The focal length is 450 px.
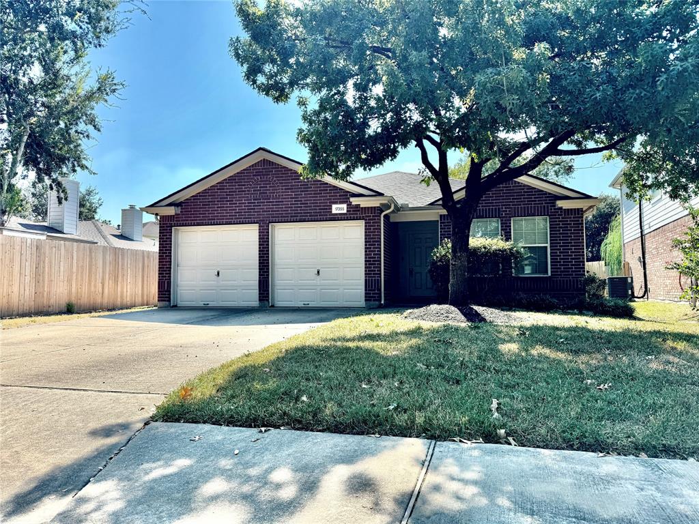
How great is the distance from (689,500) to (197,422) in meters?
3.00

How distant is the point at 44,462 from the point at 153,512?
3.54 ft

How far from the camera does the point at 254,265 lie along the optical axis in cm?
1313

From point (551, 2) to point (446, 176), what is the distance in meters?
3.56

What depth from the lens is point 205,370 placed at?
4.86 m

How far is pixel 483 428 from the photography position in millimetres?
2967

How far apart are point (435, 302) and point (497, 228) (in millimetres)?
2870

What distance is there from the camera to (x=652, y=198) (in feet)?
54.7

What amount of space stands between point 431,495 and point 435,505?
92 millimetres

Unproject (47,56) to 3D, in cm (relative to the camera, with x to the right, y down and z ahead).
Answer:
(-1100, -747, 1650)

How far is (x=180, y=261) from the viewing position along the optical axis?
44.7 feet

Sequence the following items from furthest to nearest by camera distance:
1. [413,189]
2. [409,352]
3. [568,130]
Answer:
[413,189] → [568,130] → [409,352]

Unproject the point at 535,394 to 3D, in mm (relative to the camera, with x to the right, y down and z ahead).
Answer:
(1472, 1051, 3586)

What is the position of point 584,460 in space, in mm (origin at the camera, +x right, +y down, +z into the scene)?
(1342, 1136, 2586)

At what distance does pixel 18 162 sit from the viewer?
17.4 metres

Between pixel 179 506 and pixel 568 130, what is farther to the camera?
pixel 568 130

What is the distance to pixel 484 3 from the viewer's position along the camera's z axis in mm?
7023

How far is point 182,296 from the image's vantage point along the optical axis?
44.4ft

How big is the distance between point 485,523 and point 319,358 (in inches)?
122

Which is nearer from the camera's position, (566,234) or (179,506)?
(179,506)

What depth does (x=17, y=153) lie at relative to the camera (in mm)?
17219

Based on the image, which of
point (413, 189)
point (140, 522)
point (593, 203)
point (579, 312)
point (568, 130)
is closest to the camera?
point (140, 522)

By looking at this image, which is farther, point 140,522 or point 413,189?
point 413,189
